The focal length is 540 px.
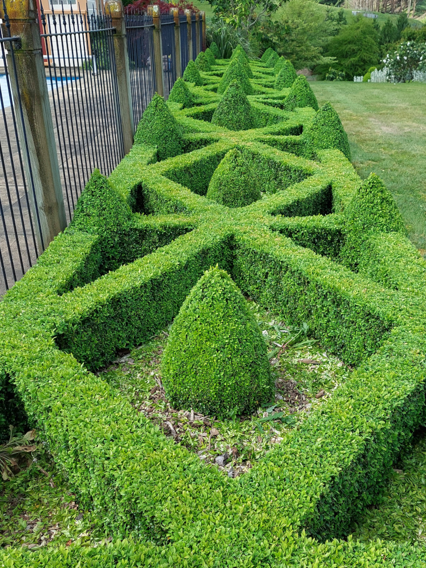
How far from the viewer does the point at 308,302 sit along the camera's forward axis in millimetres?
5683

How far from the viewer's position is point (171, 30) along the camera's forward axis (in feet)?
58.5

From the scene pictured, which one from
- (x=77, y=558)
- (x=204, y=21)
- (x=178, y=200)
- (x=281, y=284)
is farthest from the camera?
(x=204, y=21)

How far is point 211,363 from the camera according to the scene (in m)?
4.29

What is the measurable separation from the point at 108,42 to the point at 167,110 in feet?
5.23

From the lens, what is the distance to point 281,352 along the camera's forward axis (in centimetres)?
547

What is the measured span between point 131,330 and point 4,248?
2.85 metres

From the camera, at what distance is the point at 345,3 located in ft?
261

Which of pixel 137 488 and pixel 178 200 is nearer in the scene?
pixel 137 488

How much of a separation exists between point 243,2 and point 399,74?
43.6 feet

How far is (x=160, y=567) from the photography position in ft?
8.44

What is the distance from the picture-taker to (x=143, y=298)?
18.1ft

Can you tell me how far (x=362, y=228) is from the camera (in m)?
6.68

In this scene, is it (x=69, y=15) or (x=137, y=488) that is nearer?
(x=137, y=488)

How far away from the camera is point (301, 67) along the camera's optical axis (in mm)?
38792

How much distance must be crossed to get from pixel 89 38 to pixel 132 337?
4.95 m

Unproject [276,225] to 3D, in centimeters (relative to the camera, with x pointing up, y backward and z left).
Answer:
(73, -701, -82)

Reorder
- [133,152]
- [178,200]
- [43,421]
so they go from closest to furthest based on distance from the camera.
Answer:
[43,421], [178,200], [133,152]

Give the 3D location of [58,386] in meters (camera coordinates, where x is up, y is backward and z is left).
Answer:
(-0.75, -3.94, 1.12)

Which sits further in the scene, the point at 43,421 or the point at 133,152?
the point at 133,152

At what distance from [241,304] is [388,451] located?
1.56 metres

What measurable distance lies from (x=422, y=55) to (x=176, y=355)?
34305 mm

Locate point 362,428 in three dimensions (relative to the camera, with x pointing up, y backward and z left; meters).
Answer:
(-0.97, -3.53, -1.00)
